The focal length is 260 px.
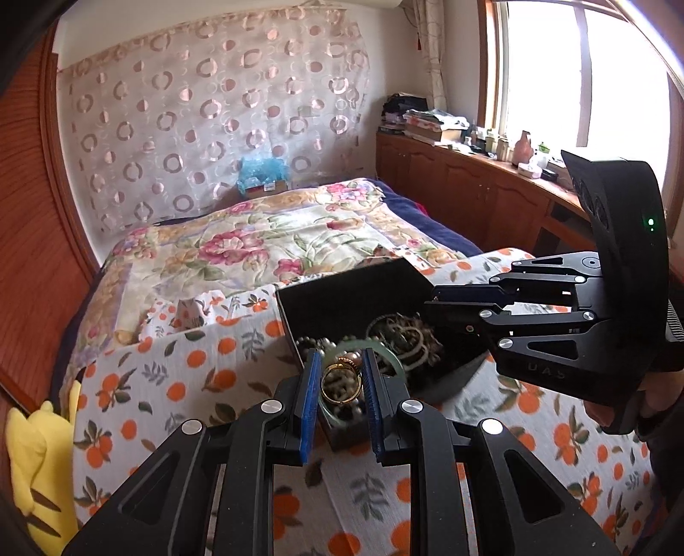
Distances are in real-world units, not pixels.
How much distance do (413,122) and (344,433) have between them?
194.0cm

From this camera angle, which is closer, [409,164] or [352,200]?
[352,200]

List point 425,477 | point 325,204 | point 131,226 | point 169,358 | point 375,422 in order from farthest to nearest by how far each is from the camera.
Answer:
1. point 131,226
2. point 325,204
3. point 169,358
4. point 375,422
5. point 425,477

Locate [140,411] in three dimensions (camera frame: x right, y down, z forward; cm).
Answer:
(-19.1, 11.3, 17.5)

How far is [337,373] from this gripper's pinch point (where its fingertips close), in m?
0.075

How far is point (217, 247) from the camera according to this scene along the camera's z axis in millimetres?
937

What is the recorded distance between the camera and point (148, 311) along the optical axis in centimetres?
64.3

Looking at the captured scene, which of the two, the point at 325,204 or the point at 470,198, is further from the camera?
the point at 470,198

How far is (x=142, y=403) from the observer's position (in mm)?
181

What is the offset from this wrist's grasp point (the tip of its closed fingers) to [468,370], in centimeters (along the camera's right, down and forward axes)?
(9.1, 2.2, 3.6)

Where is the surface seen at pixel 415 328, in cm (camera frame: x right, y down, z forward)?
(6.2, 3.2, 21.5)

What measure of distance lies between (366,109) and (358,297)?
6.885 ft

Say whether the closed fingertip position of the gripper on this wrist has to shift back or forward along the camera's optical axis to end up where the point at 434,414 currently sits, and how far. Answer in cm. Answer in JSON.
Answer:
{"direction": "back", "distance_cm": 5.8}

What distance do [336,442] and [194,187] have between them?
1985 mm

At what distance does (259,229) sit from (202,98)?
1211 millimetres

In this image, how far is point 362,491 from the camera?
145mm

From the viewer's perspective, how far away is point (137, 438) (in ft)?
0.504

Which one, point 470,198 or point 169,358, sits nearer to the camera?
point 169,358

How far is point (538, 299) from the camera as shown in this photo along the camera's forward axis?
0.143 metres

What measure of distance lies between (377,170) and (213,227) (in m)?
1.589

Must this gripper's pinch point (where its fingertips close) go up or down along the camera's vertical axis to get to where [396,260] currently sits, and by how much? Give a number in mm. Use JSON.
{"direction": "up", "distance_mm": 64}

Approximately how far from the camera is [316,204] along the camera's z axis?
1.212 meters

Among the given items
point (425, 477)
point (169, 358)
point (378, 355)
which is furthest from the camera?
point (169, 358)

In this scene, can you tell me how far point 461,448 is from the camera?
6.2cm

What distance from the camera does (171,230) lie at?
1.041 meters

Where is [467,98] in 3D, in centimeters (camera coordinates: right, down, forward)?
(93.6, -143.6, 140.3)

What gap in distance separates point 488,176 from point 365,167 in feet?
3.748
